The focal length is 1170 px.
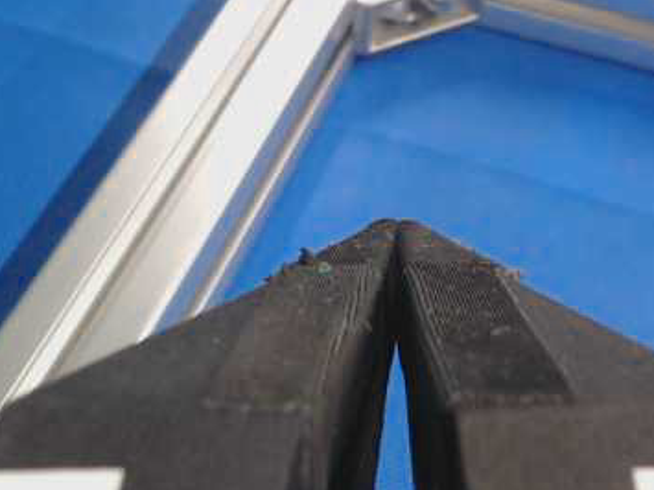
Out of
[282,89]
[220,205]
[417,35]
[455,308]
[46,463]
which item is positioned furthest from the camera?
[417,35]

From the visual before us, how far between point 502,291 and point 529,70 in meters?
0.223

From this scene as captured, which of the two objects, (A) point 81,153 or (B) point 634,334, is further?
(A) point 81,153

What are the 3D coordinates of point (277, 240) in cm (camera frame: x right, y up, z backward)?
(-1.2, 0.1, -28.6)

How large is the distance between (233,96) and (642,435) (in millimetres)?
230

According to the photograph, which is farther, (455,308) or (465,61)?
(465,61)

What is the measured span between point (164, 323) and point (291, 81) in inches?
2.88

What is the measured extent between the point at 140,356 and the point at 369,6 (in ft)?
0.762

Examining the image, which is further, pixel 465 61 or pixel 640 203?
pixel 465 61

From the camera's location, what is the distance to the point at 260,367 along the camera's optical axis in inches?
3.53

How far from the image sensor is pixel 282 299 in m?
0.112

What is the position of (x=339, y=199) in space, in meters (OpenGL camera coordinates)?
(0.003, 0.011, -0.295)

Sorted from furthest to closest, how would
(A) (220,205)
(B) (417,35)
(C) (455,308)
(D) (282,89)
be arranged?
1. (B) (417,35)
2. (D) (282,89)
3. (A) (220,205)
4. (C) (455,308)

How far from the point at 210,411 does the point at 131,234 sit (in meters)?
0.184

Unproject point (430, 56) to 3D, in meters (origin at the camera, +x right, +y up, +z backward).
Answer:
(0.029, 0.053, -0.330)

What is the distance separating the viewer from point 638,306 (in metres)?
0.277

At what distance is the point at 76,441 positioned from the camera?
0.077m

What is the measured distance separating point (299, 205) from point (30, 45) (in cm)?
9.5

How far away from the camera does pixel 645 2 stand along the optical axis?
1.034 feet

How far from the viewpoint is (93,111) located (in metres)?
0.313

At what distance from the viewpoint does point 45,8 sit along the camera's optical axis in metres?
0.338

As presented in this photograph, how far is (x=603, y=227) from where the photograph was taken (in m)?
0.292

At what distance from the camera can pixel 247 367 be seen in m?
0.090
